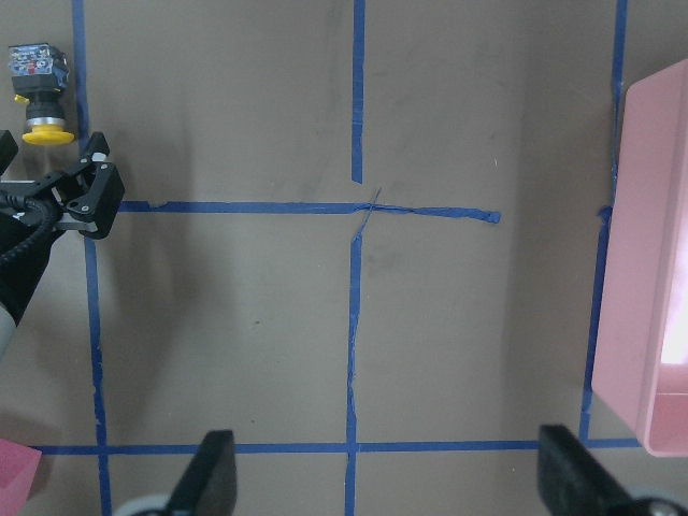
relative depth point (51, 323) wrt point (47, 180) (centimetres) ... 9.8
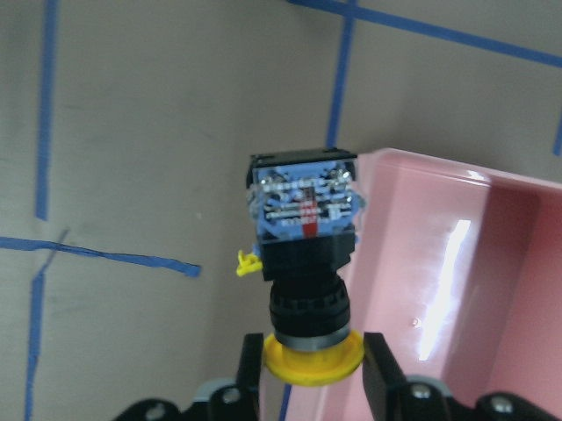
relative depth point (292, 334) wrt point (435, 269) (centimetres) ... -27.4
